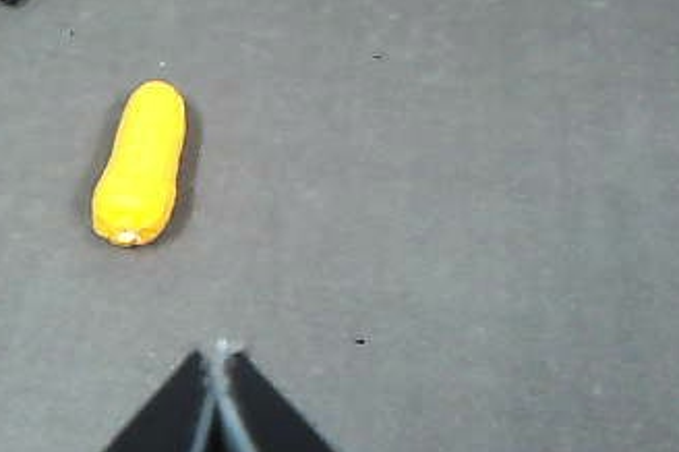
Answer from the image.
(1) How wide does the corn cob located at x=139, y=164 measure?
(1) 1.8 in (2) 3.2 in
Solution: 1
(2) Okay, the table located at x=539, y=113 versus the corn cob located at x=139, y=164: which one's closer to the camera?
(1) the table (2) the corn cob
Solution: 2
